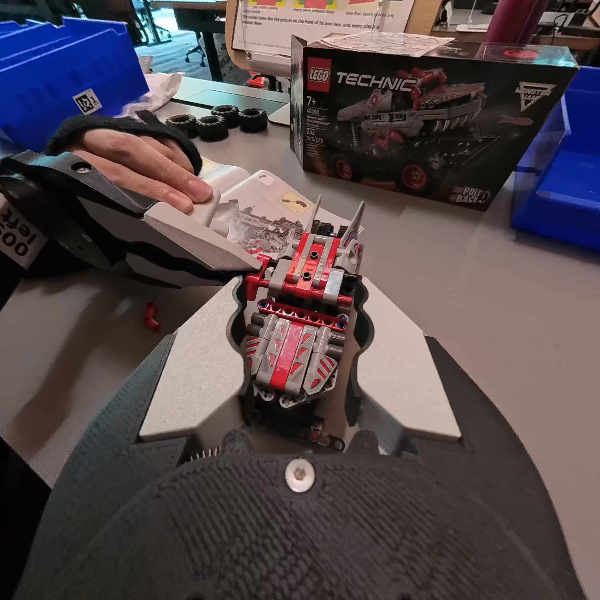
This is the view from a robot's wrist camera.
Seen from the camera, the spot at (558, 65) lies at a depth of 0.221 metres.
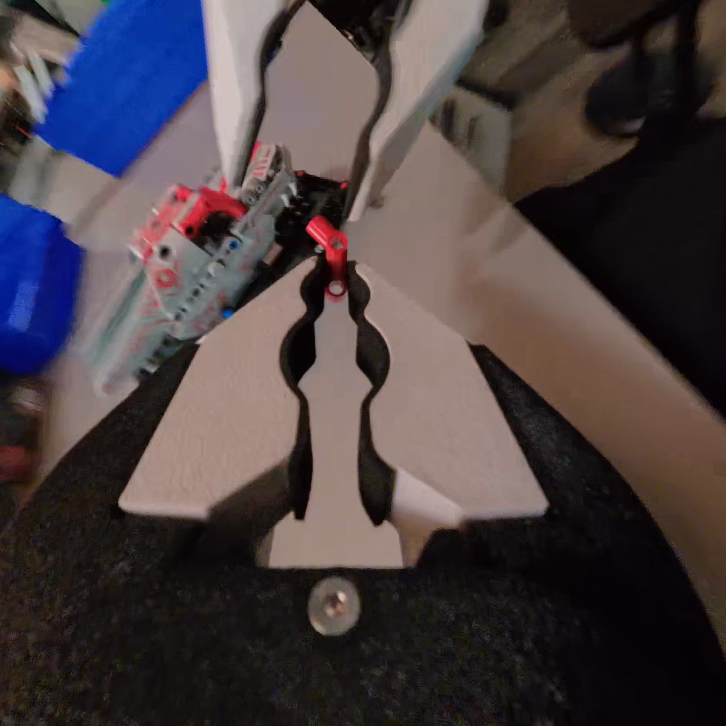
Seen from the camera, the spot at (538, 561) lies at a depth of 0.064 metres.
